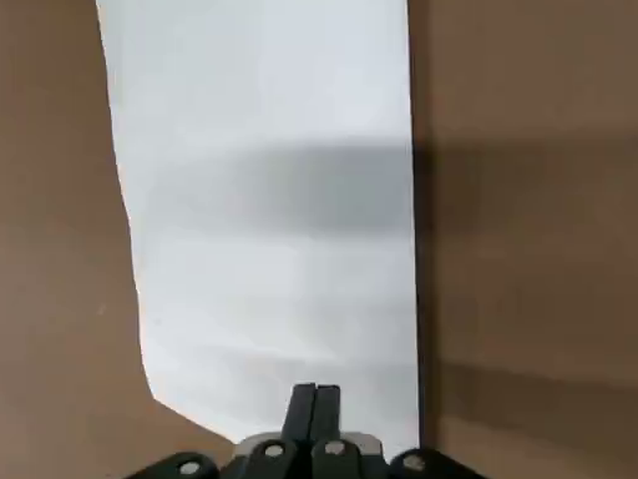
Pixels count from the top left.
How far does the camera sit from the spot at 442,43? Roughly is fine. around 145 millimetres
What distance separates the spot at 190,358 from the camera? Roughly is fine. around 255 millimetres
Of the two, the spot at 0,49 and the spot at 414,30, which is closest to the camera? the spot at 414,30
